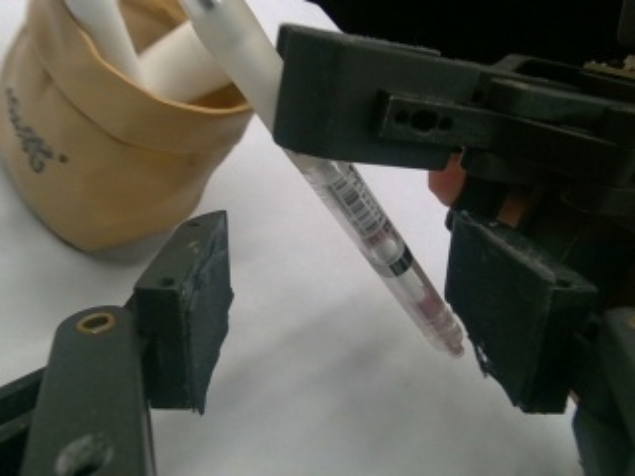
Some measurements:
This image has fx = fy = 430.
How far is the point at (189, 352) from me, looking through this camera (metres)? 0.075
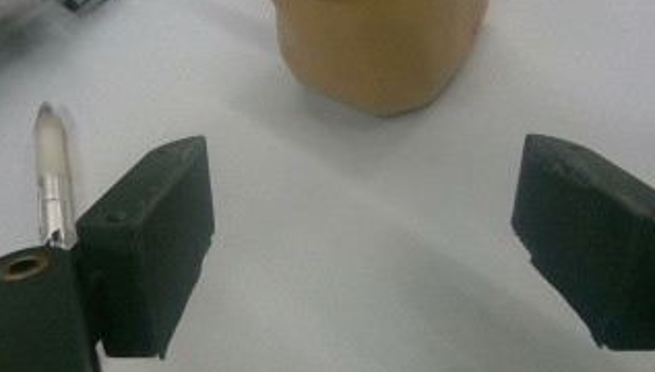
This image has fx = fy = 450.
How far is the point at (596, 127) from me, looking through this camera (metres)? 0.152
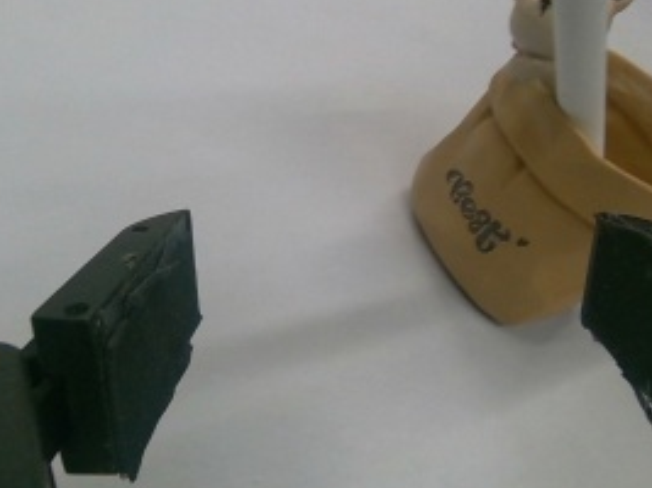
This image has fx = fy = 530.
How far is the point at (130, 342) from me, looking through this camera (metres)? 0.071
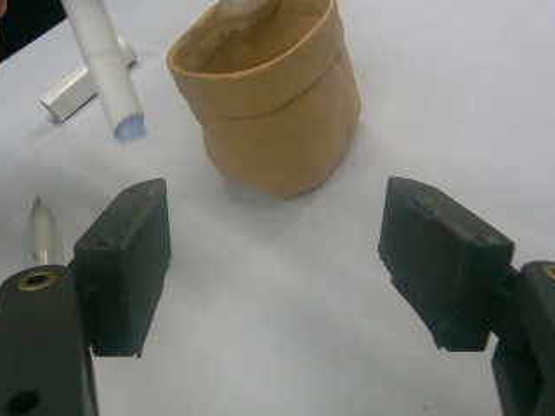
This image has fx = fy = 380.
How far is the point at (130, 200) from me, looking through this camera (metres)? 0.087
